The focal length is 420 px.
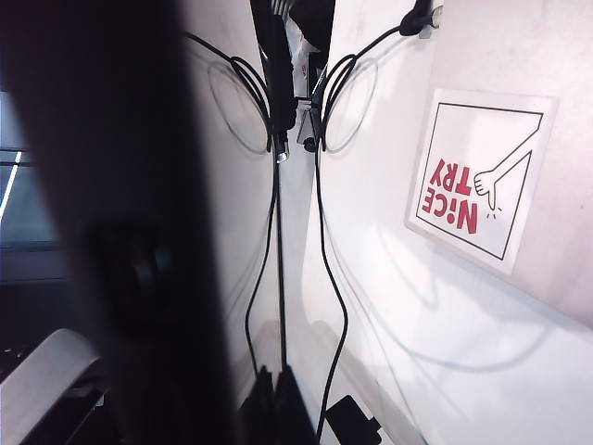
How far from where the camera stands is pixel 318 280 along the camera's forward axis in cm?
48.1

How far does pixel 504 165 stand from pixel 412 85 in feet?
0.419

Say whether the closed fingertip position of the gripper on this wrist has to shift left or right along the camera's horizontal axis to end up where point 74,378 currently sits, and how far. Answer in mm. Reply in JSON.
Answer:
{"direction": "left", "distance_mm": 70}

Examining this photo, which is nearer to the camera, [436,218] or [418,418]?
[436,218]

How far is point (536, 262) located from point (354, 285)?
20.9 centimetres

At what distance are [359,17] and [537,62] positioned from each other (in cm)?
23.2

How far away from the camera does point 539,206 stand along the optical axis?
8.06 inches

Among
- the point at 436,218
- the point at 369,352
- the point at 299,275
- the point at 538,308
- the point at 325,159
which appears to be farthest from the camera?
the point at 299,275

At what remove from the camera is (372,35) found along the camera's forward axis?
1.234ft

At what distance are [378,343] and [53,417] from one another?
10.27 inches

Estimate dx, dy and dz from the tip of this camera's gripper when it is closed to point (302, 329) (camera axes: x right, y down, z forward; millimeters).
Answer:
(10, 99, 435)

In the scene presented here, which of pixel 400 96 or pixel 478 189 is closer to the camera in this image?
pixel 478 189

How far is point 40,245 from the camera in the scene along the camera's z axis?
340.2 centimetres

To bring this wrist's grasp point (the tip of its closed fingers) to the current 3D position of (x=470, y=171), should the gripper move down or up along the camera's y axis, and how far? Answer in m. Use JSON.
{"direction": "up", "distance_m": 0.066}

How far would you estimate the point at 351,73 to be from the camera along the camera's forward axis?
41.0 cm

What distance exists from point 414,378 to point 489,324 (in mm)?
93

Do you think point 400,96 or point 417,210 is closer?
point 417,210

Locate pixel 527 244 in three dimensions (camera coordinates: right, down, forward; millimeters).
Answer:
(113, 12, 211)

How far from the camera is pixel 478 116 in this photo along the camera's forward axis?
24.0 centimetres

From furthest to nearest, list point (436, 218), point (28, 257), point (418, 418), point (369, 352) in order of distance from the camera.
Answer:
point (28, 257)
point (369, 352)
point (418, 418)
point (436, 218)

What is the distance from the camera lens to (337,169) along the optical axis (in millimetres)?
433

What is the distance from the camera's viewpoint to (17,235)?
333.3cm

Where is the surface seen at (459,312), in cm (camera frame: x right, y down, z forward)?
(10.1, 5.9, 27.3)

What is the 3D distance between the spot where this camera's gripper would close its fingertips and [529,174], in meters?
0.177

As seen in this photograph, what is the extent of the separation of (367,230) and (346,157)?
8.2 centimetres

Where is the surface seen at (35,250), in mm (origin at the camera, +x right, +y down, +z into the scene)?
(-2129, 237, 3387)

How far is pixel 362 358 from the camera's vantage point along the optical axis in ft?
1.287
